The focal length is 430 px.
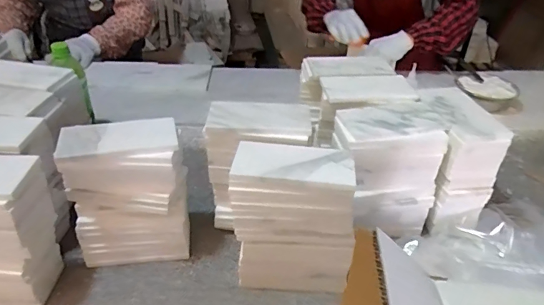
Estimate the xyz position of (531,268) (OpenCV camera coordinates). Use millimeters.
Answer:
(359, 161, 588)

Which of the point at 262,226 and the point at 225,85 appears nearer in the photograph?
the point at 262,226

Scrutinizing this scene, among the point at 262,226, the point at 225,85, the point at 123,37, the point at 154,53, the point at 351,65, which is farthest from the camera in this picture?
the point at 154,53

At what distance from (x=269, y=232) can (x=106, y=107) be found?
0.642 meters

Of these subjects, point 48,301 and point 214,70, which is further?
point 214,70

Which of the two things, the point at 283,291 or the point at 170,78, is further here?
the point at 170,78

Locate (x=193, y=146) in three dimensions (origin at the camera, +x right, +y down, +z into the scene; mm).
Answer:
(-169, -13, 910)

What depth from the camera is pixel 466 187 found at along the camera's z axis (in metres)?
0.658

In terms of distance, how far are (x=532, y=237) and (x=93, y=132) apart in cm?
69.5

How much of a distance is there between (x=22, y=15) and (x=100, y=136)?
1162 millimetres

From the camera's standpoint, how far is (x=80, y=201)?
23.69 inches

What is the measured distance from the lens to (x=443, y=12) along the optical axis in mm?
1215

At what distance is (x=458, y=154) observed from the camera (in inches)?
24.96

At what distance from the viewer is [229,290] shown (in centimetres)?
61.0

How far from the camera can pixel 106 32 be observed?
4.389ft

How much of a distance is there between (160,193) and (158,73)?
0.749 meters

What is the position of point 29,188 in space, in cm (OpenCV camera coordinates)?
(-28.9, 4.3, 50.7)

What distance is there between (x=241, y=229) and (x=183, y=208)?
0.122m

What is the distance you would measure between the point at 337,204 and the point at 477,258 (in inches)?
10.04

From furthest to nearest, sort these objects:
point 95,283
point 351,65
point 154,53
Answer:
point 154,53, point 351,65, point 95,283

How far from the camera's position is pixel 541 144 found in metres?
0.977

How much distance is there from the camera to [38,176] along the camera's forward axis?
530mm

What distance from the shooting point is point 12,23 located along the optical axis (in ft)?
4.645
